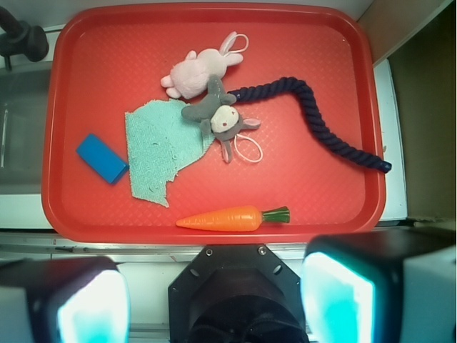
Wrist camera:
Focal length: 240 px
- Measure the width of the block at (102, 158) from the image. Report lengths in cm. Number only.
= 3.0
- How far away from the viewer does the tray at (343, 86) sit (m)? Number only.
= 0.294
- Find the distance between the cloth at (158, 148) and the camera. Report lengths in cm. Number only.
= 27.6
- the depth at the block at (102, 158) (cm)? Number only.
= 26.6
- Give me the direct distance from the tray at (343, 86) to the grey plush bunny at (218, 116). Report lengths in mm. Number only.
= 174
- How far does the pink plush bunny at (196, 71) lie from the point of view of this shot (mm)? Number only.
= 253
